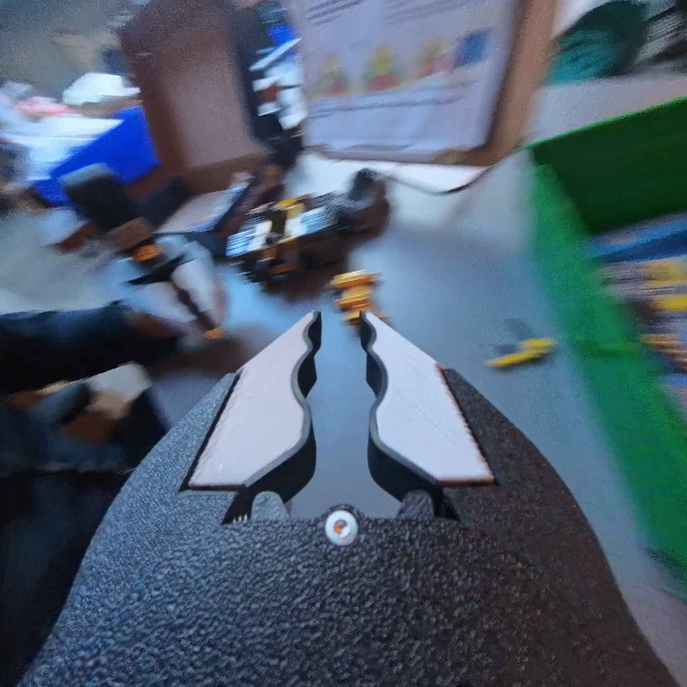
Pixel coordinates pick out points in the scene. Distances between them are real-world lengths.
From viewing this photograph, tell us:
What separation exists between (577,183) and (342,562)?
34.1 cm

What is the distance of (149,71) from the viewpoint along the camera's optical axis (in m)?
0.623

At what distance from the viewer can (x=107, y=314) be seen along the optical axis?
398 mm

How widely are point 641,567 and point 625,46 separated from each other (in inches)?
78.34

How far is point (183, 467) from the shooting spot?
6.5 cm

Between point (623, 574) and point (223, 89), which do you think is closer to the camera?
point (623, 574)

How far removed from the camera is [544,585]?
45mm

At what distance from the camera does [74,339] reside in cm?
40.2

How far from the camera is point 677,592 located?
0.507ft

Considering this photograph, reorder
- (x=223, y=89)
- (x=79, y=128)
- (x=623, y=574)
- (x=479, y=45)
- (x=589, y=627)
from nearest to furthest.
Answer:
(x=589, y=627) < (x=623, y=574) < (x=479, y=45) < (x=223, y=89) < (x=79, y=128)

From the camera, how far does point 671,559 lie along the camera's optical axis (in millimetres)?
143

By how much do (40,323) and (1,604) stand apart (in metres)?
0.332

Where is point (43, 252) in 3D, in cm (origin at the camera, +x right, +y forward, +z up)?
(-383.5, 368.0, 116.3)

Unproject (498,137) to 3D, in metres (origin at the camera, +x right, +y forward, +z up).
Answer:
(0.161, 0.300, 0.214)

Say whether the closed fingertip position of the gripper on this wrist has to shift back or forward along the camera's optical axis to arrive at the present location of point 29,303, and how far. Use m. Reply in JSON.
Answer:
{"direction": "forward", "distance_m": 2.764}

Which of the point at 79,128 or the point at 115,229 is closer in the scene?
the point at 115,229

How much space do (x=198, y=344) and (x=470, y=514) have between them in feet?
1.431

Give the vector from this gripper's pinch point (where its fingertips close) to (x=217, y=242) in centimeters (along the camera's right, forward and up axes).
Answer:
(-21.2, 33.3, 15.7)

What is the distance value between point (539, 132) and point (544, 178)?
0.959 feet

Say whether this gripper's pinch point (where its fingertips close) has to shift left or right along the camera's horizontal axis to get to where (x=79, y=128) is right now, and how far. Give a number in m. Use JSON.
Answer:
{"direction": "left", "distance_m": 0.614}

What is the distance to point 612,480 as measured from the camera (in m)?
0.188

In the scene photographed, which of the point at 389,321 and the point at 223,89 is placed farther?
the point at 223,89

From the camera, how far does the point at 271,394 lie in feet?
0.282

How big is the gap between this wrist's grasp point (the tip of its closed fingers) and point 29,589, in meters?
0.356

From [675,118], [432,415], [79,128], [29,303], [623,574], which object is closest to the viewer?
[432,415]

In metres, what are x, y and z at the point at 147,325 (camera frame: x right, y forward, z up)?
(-0.265, 0.390, 0.024)

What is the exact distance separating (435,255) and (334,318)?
14.5 cm
